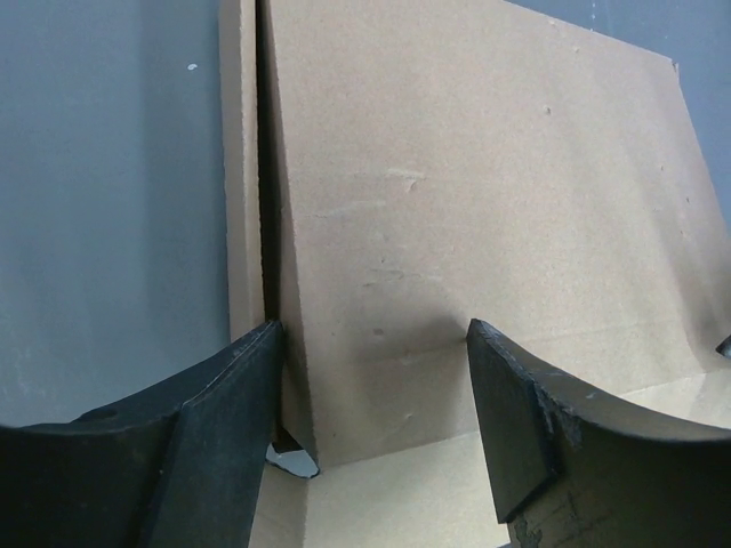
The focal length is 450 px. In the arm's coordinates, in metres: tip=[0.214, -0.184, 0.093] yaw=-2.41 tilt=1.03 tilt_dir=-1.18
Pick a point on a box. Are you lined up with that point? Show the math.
Box: at (491, 160)
Spot straight below the gripper: (374, 332)
Error right in the image ≈ 0.054 m
Error up in the image ≈ 0.067 m
Image right, in the arm's axes = (cos(yaw), sin(yaw)) = (cos(-2.41), sin(-2.41)) = (-0.744, -0.668)
Image up, in the arm's axes = (-sin(yaw), cos(yaw)) = (0.668, -0.744)
Move = error right · image right + error up · image up = 0.054 · (-0.744, -0.668) + 0.067 · (0.668, -0.744) = (0.005, -0.086) m
Goal = tip + move = (0.214, -0.184) + (0.005, -0.086) = (0.219, -0.270) m
Length of the move = √(0.005² + (-0.086)²) = 0.086 m
Lined up (within 0.02 m)? 0.086 ≥ 0.02, so no
